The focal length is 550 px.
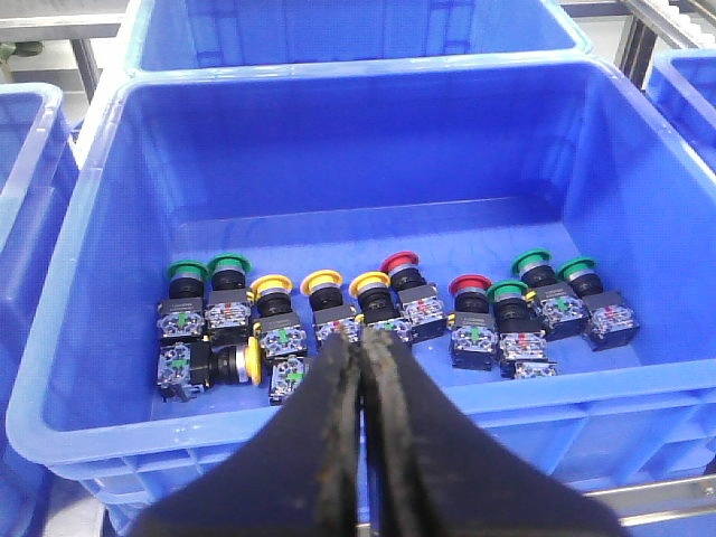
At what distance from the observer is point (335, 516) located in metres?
0.065

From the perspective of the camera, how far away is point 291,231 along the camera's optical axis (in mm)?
557

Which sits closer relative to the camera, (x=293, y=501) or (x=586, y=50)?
(x=293, y=501)

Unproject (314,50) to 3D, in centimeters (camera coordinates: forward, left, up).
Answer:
(74.9, 5.9, 26.3)

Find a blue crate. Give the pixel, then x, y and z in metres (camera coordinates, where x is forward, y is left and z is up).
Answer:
(100, 326), at (0.340, 0.158, -0.049)

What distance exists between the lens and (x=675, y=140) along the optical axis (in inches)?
16.15

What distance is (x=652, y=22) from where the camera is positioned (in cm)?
100.5

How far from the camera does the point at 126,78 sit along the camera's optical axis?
0.456 meters

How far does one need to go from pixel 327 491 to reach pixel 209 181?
1.620 ft

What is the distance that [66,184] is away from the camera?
0.428 metres

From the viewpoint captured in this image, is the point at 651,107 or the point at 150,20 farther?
the point at 150,20

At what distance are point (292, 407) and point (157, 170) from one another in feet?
1.491

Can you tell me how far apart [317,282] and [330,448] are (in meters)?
0.408

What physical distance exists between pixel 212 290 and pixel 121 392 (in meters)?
0.137

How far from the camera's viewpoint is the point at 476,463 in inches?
2.57

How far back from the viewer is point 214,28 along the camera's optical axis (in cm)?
71.7

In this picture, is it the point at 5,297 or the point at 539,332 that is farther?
the point at 539,332

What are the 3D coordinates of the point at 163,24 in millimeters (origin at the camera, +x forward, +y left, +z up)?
(594, 208, 236)
